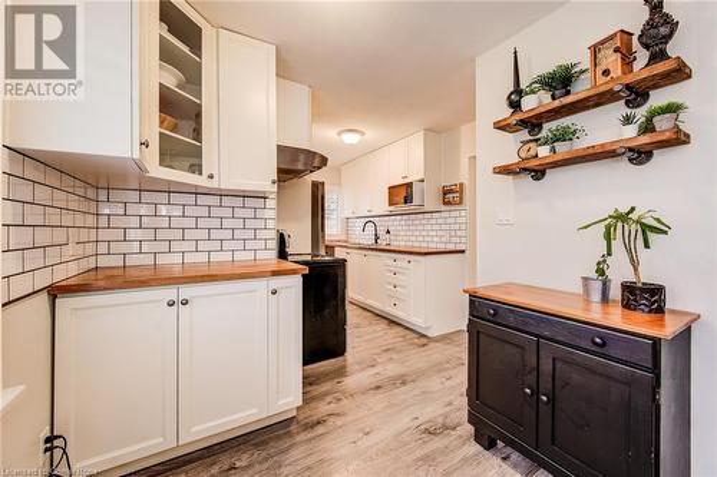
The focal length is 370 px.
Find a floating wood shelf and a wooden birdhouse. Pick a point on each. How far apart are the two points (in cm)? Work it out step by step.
Floating wood shelf: at (601, 95), depth ≈ 148.7 cm
Wooden birdhouse: at (611, 58), depth ≈ 147.4 cm
Offset across the image ≈ 14.7 cm
Depth offset = 148.7 − 147.4 = 1.3 cm
Distance = √(offset across the image² + depth offset²) = √(14.7² + 1.3²) = 14.8 cm
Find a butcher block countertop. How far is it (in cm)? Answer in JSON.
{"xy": [172, 274], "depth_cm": 155.3}
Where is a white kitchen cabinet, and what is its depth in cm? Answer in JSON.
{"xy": [172, 367], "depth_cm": 151.8}
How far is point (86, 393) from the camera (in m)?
1.383
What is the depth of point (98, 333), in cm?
139.4
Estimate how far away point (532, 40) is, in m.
1.867
